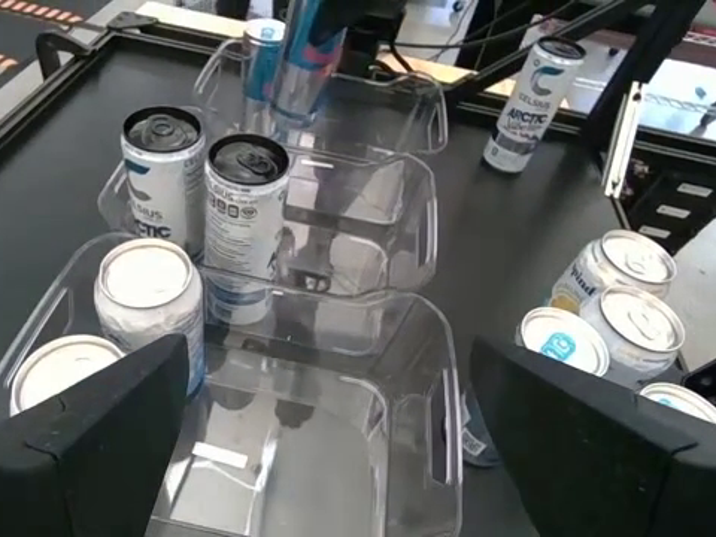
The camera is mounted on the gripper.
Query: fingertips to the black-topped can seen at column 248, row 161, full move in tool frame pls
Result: 4.1cm left, 1.6cm up, 22.6cm forward
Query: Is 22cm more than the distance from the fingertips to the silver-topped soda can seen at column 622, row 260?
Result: no
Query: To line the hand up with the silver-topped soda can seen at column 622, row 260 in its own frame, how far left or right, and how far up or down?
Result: 23.5cm right, 5.8cm down
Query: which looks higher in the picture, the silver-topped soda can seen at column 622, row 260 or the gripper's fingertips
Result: the silver-topped soda can seen at column 622, row 260
